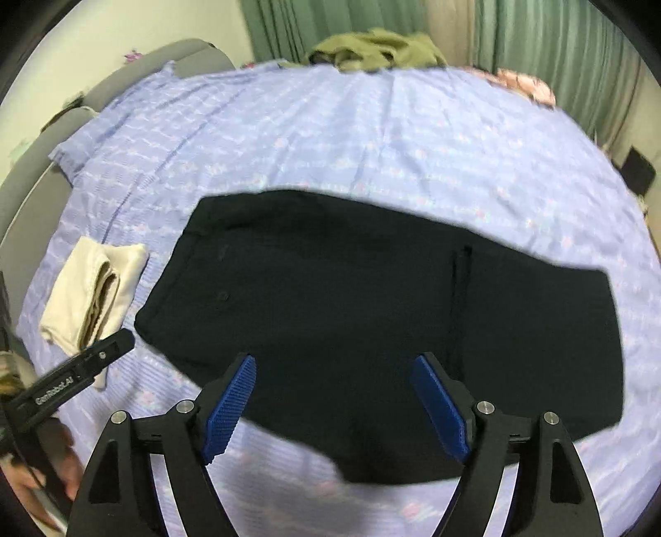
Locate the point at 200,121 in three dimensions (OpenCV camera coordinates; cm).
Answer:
(-40.1, -48.7, 56.8)

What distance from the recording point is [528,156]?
0.358 meters

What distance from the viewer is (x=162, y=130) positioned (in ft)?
1.674

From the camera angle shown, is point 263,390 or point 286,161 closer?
point 263,390

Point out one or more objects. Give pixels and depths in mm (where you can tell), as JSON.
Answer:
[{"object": "olive garment", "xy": [376, 50]}, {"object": "lilac bed sheet", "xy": [372, 136], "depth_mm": 391}, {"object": "pink floral cloth", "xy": [525, 85]}, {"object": "grey headboard", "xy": [103, 95]}, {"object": "folded cream garment", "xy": [95, 298]}]

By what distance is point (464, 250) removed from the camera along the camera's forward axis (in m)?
0.258

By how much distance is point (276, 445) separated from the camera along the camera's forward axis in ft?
0.664

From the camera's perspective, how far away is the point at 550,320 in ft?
0.687

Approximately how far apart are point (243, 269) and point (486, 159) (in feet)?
1.398

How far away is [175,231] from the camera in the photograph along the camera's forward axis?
0.359 metres

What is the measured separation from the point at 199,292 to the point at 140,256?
171 mm

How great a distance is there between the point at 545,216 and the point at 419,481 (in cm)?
39.2

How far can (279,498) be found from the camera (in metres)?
0.175

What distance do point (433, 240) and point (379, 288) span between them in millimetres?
87

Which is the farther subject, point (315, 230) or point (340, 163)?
point (340, 163)

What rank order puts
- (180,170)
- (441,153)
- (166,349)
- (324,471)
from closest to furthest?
(324,471) → (166,349) → (441,153) → (180,170)

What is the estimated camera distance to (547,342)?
0.200 meters

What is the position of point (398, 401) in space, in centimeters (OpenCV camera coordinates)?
(5.4, 9.9, 19.5)
